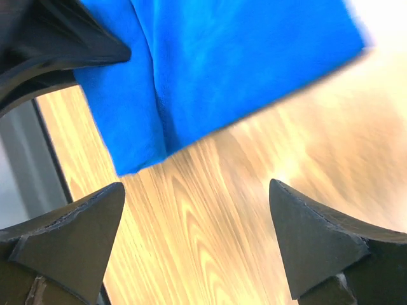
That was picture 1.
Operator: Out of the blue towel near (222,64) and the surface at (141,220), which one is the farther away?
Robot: The surface at (141,220)
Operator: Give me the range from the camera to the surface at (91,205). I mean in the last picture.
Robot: 10.6 centimeters
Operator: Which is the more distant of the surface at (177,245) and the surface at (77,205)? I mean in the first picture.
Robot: The surface at (177,245)
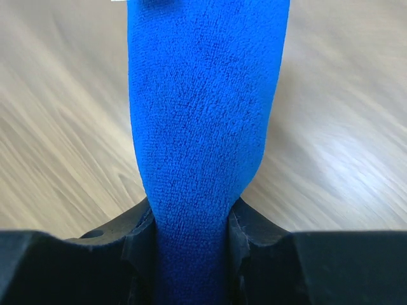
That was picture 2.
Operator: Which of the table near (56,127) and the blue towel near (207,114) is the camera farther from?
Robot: The table
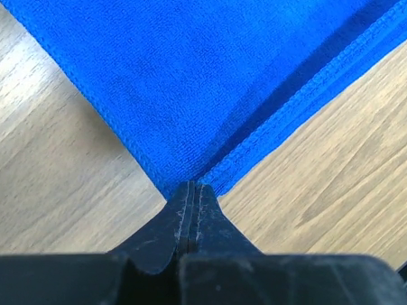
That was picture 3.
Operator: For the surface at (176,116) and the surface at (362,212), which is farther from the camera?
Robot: The surface at (362,212)
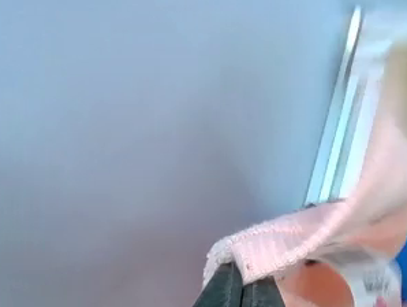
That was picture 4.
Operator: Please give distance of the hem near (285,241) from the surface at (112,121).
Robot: 12.9 centimeters
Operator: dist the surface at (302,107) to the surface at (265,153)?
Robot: 8.5 centimeters
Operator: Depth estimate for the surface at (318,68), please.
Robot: 51.3 centimeters
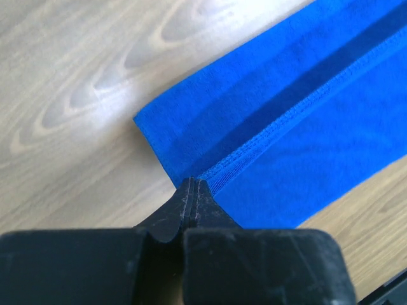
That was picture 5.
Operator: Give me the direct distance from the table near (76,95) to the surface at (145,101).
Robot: 5.1 centimeters
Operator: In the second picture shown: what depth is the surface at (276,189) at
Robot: 21.4 centimeters
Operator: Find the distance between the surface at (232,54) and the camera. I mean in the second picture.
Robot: 8.9 centimeters
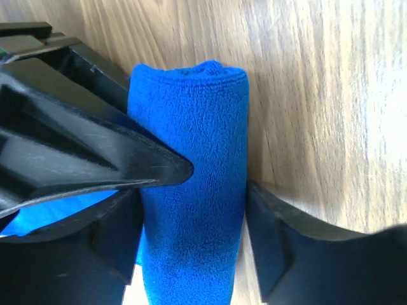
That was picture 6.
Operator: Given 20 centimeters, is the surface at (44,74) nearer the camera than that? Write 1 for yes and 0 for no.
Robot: 1
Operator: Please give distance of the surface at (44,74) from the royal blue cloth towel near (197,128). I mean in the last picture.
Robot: 6.1 centimeters
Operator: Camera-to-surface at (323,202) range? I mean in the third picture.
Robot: 24.1 centimeters
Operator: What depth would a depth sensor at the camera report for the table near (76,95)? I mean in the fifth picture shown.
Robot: 18.6 centimeters
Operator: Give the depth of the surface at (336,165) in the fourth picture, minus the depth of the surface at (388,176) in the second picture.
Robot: 35.9 centimeters
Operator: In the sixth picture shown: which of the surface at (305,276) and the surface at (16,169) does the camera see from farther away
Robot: The surface at (16,169)
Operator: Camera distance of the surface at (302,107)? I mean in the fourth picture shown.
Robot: 48.8 centimeters
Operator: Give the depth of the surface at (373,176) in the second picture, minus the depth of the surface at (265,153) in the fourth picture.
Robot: -23.6 centimeters
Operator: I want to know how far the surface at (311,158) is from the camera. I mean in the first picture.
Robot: 17.6 centimeters
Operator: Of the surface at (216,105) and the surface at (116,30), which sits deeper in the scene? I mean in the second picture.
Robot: The surface at (116,30)
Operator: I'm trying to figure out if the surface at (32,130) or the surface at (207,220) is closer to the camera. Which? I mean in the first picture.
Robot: The surface at (207,220)
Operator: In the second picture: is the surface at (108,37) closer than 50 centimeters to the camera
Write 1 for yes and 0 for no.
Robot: 1
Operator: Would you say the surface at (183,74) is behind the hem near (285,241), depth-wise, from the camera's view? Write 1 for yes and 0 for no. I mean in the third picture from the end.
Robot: 1
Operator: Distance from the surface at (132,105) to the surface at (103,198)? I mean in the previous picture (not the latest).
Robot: 8.3 centimeters
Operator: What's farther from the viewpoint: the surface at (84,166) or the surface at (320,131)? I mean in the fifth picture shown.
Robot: The surface at (320,131)
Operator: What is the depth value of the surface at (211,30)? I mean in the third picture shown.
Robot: 17.3 centimeters
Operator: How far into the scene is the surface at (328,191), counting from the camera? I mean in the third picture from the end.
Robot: 53.8 centimeters
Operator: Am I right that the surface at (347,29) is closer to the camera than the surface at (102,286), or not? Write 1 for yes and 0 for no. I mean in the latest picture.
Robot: 0
